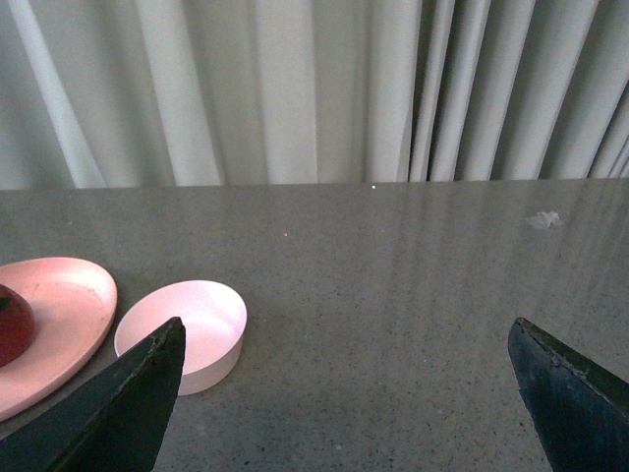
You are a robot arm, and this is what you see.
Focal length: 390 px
The distance from the fingertips to the apple is 41 cm.
